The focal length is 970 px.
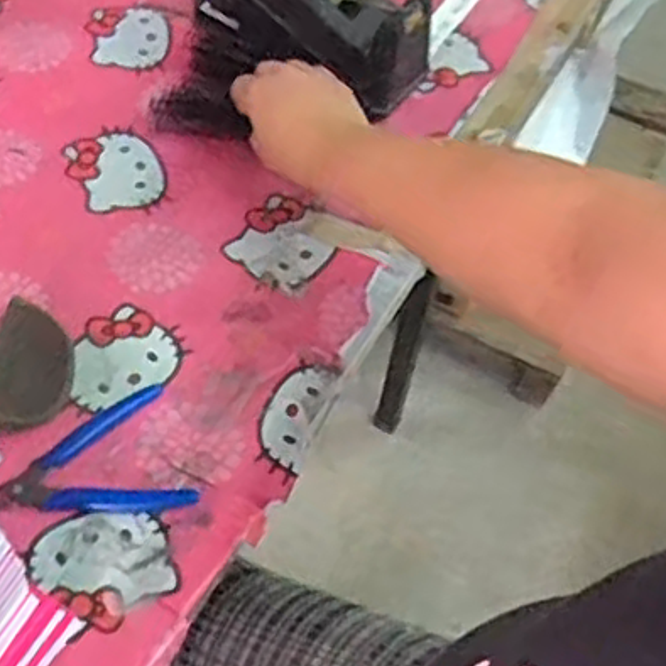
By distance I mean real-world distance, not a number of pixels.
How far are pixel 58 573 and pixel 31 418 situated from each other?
10.0 cm

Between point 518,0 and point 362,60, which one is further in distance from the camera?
point 518,0

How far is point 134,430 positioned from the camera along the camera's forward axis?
625mm

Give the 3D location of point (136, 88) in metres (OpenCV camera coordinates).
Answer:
(-0.162, -0.201, 0.778)

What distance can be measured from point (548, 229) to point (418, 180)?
0.373ft

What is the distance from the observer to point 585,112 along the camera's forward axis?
4.503ft

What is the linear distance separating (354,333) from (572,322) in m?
0.253

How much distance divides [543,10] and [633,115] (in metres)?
0.862

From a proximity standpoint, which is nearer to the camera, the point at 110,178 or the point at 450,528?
the point at 110,178

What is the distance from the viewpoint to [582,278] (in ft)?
1.416

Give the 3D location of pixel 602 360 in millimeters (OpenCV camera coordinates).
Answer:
(111, 11, 419)

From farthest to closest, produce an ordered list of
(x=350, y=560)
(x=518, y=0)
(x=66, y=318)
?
(x=350, y=560) → (x=518, y=0) → (x=66, y=318)

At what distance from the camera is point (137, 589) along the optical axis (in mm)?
574

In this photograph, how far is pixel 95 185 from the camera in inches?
28.62

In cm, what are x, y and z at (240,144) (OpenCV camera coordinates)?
(-7.2, -14.8, 75.0)

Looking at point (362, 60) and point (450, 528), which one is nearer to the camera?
point (362, 60)

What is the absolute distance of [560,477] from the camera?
4.762 ft

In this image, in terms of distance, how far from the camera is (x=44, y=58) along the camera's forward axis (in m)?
0.788

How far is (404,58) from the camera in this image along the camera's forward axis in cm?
73.8

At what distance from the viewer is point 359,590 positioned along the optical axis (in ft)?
4.561

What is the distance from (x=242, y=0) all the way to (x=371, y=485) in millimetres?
823

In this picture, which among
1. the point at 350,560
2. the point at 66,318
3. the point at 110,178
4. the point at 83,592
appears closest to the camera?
the point at 83,592

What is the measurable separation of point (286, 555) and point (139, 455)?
2.593 ft
